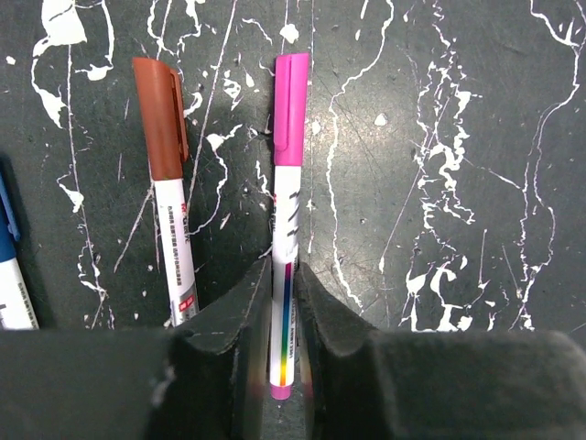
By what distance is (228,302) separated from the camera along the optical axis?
0.098 m

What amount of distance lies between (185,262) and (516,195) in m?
0.146

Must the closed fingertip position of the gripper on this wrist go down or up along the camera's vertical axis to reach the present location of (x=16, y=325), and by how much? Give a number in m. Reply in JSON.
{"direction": "down", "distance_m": 0.020}

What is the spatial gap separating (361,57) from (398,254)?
0.272 feet

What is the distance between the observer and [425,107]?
14.7 centimetres

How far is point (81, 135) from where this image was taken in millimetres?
132

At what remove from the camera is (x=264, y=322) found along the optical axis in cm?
11.6

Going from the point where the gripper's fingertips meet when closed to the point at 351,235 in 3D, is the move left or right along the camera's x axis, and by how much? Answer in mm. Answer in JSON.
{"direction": "right", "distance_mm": 29}

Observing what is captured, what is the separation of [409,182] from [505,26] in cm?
7.3

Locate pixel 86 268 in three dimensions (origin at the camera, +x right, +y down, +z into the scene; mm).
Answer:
(-79, 18, 141)

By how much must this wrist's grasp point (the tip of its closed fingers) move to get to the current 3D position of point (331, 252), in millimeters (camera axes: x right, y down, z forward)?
(21, -6, 4)

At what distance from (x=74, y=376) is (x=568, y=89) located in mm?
199

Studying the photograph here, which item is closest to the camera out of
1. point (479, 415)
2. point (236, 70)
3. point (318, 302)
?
point (479, 415)

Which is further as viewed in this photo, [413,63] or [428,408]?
[413,63]

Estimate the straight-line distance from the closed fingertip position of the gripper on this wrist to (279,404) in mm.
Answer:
67

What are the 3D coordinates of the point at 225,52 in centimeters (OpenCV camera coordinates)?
(-2.3, -6.3, 13.3)

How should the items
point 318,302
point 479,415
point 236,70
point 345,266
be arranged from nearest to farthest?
point 479,415, point 318,302, point 236,70, point 345,266

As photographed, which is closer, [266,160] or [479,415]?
[479,415]

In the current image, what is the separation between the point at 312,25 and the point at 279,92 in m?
0.031

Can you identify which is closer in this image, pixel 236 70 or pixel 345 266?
pixel 236 70

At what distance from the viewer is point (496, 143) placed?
0.504 ft

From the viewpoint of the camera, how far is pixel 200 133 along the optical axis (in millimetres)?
137

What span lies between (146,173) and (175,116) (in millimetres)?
25

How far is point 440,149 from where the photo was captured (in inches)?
5.94

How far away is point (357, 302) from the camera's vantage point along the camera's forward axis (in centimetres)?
16.0

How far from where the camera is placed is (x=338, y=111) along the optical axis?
14.2 cm

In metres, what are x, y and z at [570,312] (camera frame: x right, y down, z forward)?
(0.141, 0.045, 0.176)
